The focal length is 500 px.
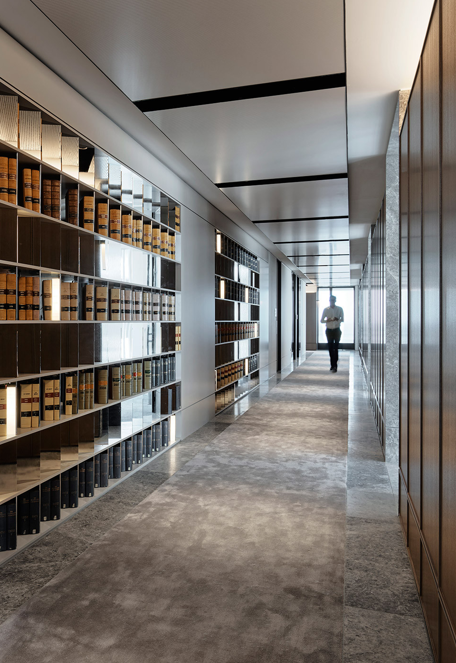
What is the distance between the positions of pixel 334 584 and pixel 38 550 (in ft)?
5.67

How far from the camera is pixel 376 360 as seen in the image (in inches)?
273

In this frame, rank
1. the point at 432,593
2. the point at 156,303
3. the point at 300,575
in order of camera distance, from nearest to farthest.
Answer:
the point at 432,593 < the point at 300,575 < the point at 156,303

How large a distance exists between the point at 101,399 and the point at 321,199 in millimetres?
4232

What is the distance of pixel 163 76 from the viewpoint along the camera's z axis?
334 centimetres

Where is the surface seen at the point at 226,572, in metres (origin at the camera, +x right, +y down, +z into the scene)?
(-0.01, 1.30, 2.68)

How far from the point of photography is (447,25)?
5.64 ft

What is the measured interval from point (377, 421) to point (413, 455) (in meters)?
4.09

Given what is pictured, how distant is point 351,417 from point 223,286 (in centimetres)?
273

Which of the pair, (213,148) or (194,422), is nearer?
(213,148)

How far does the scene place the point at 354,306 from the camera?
2458 centimetres

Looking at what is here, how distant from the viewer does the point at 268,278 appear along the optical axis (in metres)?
12.2

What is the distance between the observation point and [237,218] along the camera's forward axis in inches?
316

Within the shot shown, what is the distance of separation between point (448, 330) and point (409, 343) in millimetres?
1207

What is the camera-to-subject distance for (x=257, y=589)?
2.51 m

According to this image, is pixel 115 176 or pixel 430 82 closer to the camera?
pixel 430 82

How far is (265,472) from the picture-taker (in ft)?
14.7

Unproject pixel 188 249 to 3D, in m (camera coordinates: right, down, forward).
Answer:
(-0.48, -0.98, 5.95)

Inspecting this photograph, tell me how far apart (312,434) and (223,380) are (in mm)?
2141

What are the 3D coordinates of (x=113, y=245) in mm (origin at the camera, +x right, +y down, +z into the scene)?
(-964, -723, 4189)

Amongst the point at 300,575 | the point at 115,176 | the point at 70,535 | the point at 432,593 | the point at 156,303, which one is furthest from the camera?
the point at 156,303

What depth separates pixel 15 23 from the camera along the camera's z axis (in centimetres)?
276

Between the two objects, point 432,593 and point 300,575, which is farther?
point 300,575
